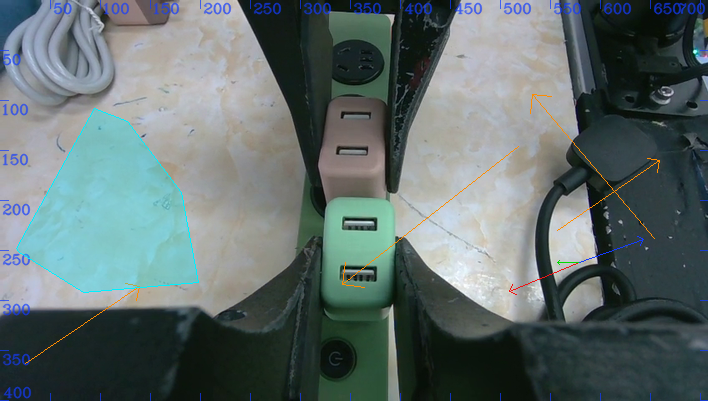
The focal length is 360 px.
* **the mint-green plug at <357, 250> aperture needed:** 1.0 inches.
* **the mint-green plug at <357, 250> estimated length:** 1.7 inches.
